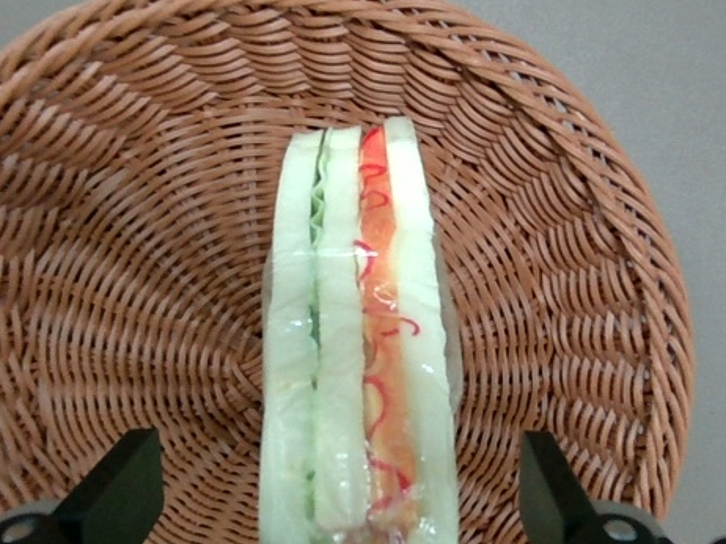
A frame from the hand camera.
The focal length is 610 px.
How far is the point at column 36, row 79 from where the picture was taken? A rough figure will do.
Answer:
196 mm
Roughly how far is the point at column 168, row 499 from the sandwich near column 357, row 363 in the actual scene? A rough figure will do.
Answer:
149 mm
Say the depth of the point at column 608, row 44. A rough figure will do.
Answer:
247 mm
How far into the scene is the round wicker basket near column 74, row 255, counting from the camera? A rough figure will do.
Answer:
249 mm
